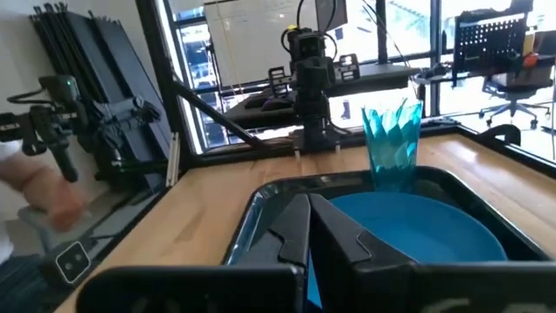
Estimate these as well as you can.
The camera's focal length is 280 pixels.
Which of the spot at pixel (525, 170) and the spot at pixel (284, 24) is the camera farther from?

The spot at pixel (284, 24)

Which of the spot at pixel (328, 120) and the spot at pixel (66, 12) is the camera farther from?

The spot at pixel (66, 12)

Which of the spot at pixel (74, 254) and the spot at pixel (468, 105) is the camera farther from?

The spot at pixel (468, 105)

